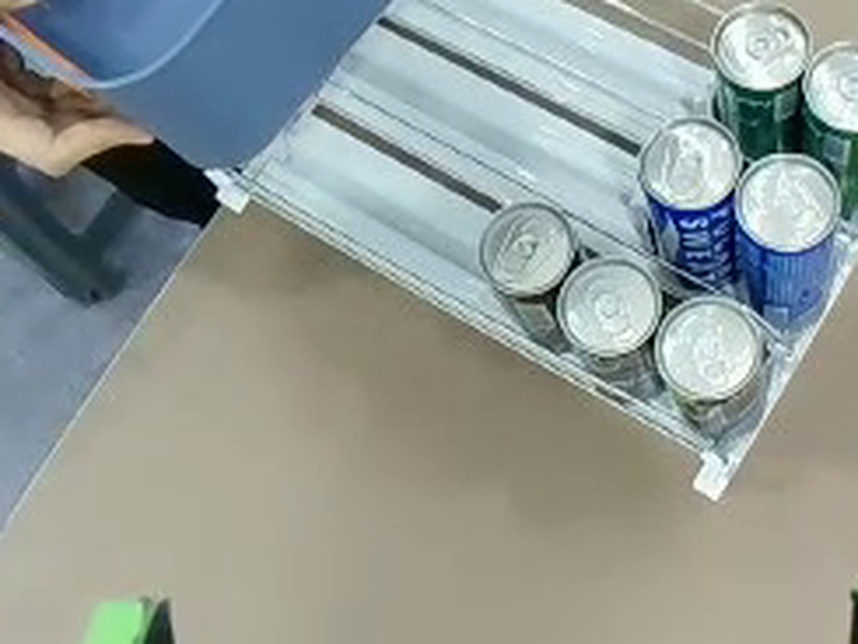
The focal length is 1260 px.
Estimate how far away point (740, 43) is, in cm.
63.9
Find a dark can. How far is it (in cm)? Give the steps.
Location: (688, 173)
Opposite edges: (647, 201), (734, 206)
Span in the image = √((734 - 647)² + (206 - 201)²) = 87 px
True span ≈ 4.3 cm
Distance = focal length × true span / span in the image = 1260 × 4.3 / 87 = 62.3 cm
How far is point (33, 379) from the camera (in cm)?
180.7
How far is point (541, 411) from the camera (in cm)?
73.4
